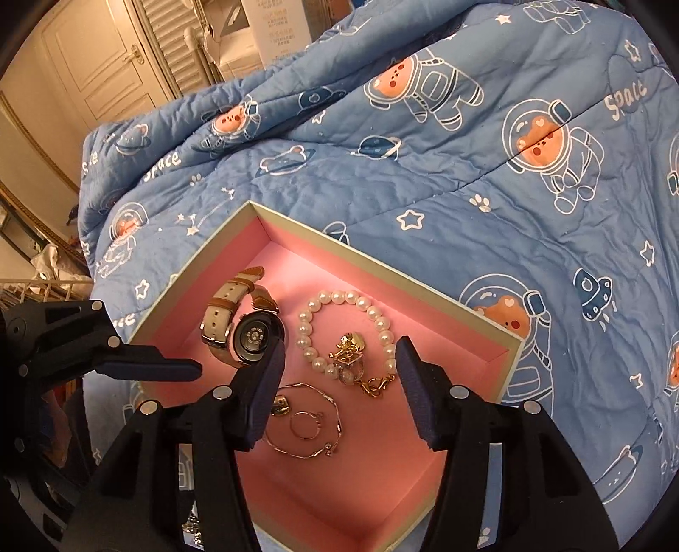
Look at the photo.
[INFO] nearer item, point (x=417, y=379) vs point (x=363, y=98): point (x=417, y=379)
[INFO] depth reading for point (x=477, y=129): 183 mm
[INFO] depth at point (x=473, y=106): 168 mm
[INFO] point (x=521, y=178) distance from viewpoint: 175 mm
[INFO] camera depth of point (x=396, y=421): 135 mm
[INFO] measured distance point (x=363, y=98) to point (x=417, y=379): 250 mm
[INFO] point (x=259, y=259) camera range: 211 mm
